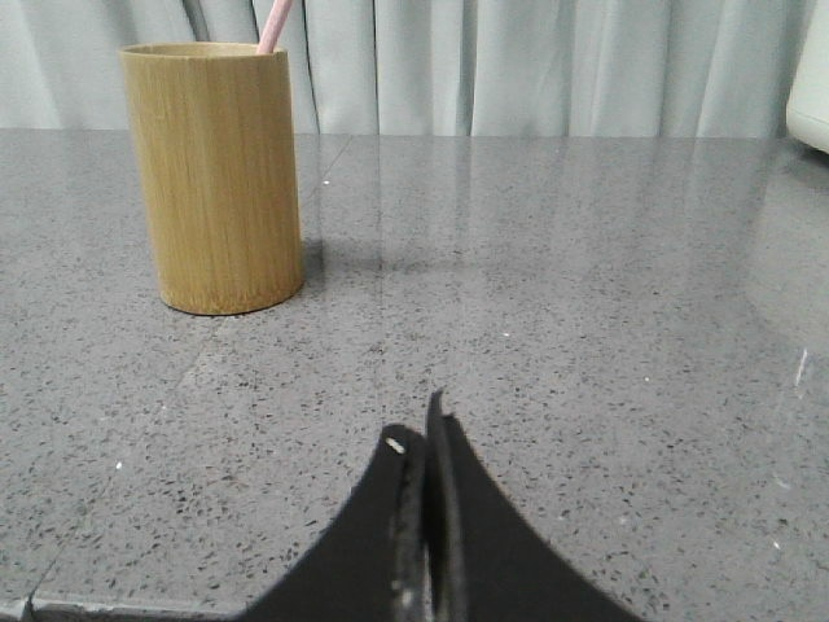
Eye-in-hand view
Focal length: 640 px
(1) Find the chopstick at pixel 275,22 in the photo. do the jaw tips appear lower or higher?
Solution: Lower
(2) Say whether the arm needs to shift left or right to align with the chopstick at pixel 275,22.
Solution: left
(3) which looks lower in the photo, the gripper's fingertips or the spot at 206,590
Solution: The spot at 206,590
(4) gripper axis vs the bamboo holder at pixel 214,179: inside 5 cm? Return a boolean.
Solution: False
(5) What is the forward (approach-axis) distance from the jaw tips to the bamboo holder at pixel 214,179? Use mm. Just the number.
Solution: 213
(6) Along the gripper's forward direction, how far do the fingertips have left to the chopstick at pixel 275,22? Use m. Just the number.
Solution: 0.233
